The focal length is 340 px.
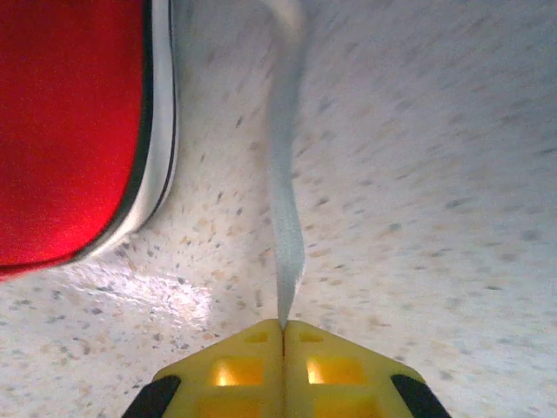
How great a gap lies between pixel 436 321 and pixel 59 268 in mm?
135

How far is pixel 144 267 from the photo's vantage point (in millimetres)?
119

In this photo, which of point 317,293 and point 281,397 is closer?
point 281,397

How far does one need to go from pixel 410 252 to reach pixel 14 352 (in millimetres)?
147

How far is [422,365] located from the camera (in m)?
0.122

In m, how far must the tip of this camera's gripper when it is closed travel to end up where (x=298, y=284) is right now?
0.028

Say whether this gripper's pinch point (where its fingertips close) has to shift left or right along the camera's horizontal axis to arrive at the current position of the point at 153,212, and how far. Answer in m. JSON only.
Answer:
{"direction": "left", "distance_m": 0.043}

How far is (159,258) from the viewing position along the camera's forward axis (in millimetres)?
118

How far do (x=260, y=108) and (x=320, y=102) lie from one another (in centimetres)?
2.0

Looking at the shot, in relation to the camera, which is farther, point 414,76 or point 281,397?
point 414,76

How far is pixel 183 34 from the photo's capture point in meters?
0.109

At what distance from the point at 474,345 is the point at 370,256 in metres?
0.050

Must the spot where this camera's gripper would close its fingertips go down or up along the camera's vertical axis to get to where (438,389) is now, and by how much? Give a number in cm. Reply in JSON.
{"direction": "down", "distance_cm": 3.0}

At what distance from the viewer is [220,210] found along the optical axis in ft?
0.380

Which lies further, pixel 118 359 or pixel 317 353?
pixel 118 359

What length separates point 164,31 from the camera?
0.333 ft

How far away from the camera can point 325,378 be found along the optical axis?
72 millimetres

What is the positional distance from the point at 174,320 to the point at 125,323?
0.018 metres

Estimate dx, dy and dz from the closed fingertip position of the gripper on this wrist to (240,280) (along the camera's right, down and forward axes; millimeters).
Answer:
(-15, -11, 26)

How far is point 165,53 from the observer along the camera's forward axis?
0.102 metres

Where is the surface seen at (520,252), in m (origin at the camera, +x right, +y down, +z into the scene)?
(0.083, 0.014, 0.116)

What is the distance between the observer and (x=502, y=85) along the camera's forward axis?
10.9 cm

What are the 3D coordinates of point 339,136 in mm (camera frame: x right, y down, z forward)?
(20, -25, 112)

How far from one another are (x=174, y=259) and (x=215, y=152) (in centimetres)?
4.0

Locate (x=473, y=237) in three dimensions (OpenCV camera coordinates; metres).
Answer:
(0.066, 0.008, 0.115)
